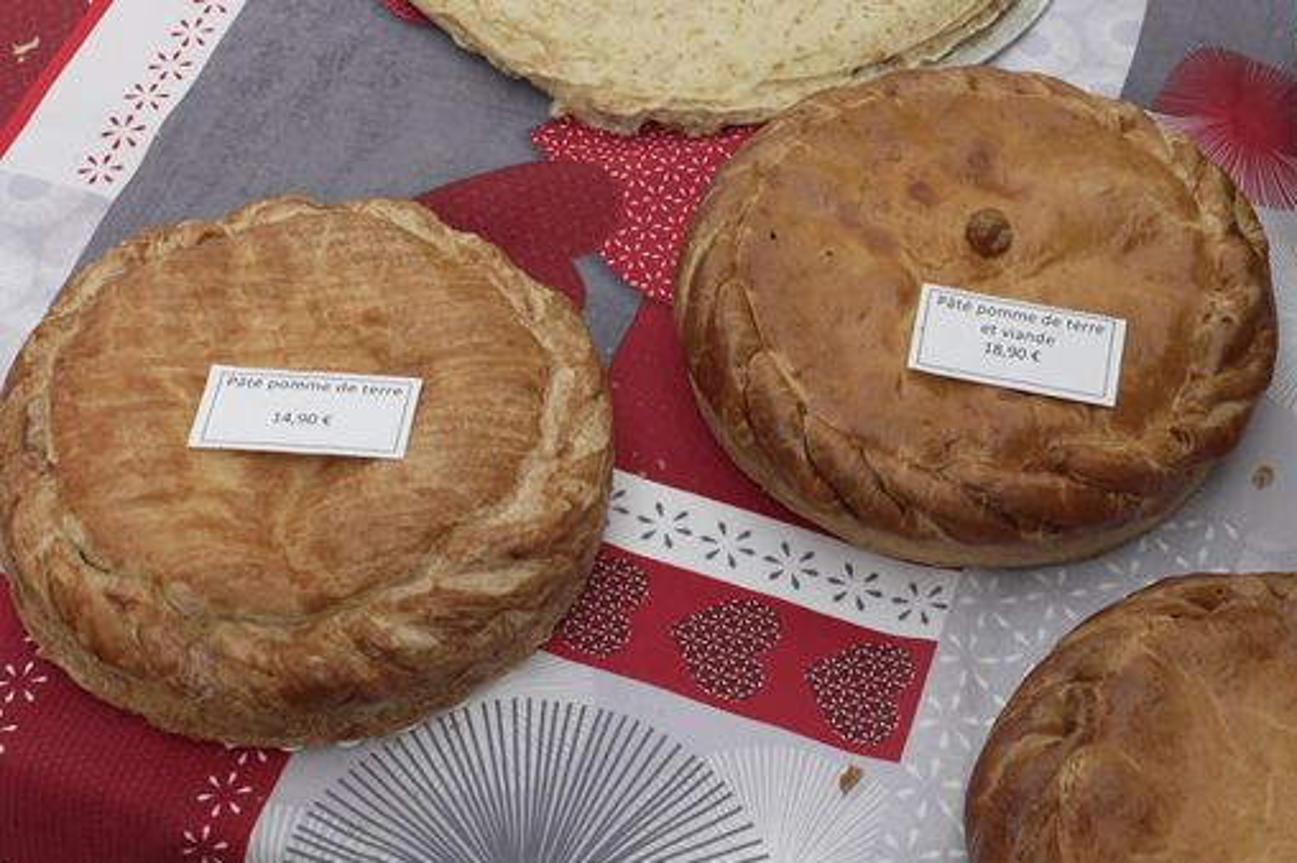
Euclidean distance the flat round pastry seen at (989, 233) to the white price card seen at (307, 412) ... 12.2 inches
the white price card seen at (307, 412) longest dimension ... 3.6 inches
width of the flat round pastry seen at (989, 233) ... 10.5 inches
